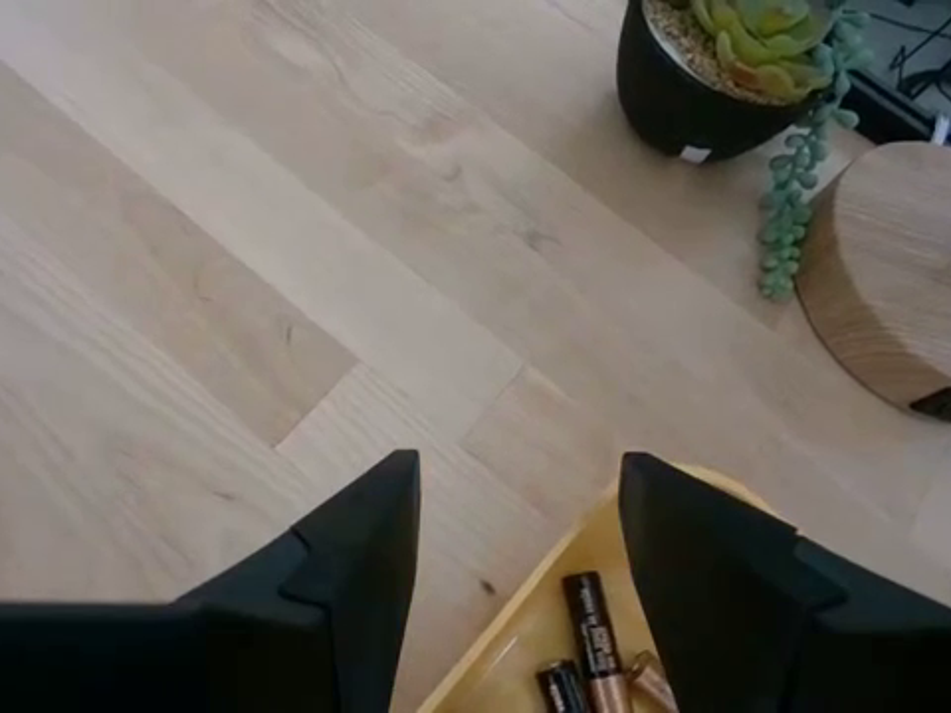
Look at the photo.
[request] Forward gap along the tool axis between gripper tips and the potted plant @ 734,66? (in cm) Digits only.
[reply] 18.8
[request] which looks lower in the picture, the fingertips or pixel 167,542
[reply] pixel 167,542
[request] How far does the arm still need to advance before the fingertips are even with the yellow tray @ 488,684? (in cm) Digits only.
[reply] 6.6
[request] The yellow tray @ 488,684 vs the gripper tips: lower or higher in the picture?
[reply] lower
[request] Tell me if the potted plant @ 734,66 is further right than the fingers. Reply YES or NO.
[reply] YES
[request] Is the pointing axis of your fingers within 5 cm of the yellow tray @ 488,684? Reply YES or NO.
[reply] NO
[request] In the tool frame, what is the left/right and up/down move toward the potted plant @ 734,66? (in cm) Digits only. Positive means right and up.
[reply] 9.9, 7.7
